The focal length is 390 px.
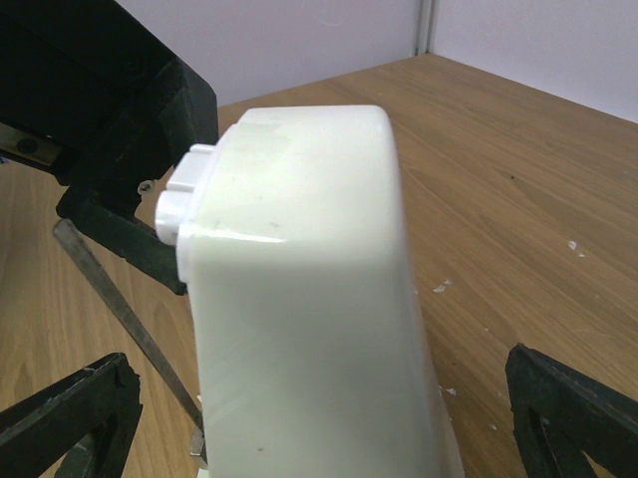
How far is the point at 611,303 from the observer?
27.2cm

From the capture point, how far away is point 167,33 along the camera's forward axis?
52.3 cm

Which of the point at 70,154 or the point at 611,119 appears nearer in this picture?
the point at 70,154

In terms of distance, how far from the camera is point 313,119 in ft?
0.207

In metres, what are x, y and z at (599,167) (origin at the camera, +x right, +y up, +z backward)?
(0.289, 0.075, -0.399)

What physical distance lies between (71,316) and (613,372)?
0.367 meters

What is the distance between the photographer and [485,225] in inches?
13.44

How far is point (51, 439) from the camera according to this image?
0.216ft

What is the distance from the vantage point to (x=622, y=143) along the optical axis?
17.02 inches

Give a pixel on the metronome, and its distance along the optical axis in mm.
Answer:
(309, 299), 46 mm

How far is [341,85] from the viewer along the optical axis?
0.606 m

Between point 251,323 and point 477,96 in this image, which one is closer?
point 251,323

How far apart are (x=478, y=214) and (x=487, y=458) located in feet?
0.694

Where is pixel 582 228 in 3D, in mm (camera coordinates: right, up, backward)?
(225, 10, -332)

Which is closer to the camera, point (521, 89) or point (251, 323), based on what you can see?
point (251, 323)

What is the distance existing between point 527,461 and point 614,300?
24.9cm

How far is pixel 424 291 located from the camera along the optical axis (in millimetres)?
290

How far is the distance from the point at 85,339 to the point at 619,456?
30.1 centimetres
